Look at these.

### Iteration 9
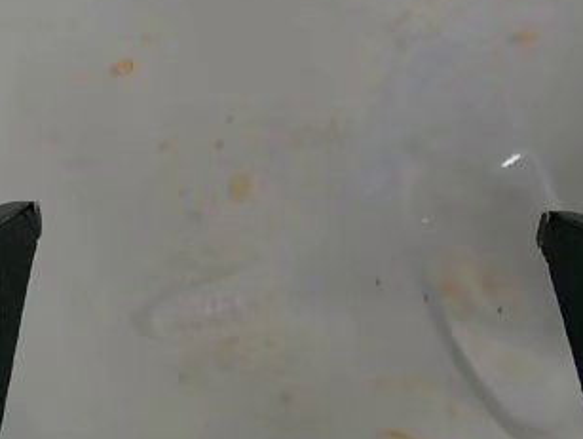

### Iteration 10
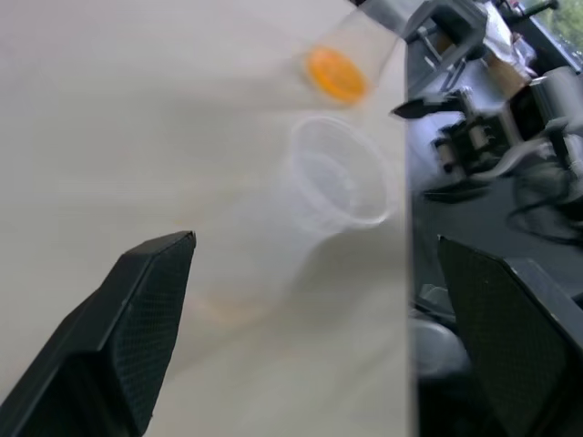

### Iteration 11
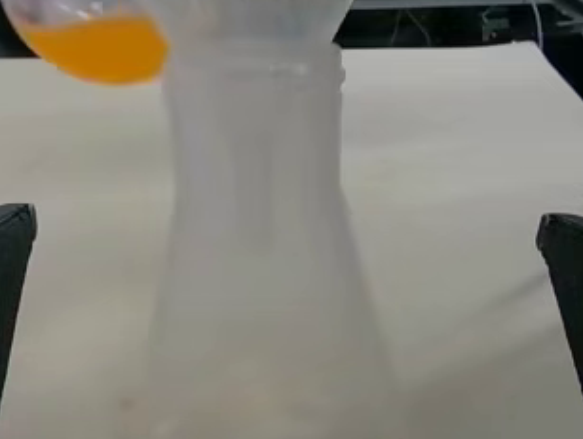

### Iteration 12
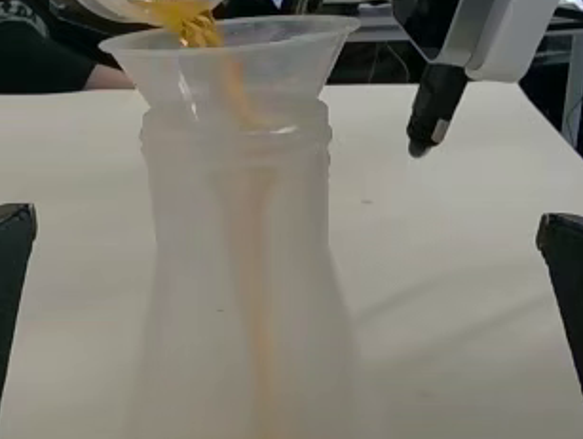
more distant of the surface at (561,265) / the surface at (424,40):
surface at (424,40)
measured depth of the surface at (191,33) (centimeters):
18.0
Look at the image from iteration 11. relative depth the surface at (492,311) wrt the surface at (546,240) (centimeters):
23.1
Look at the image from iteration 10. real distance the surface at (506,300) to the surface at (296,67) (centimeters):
42.4
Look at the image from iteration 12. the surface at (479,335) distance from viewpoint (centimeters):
34.9
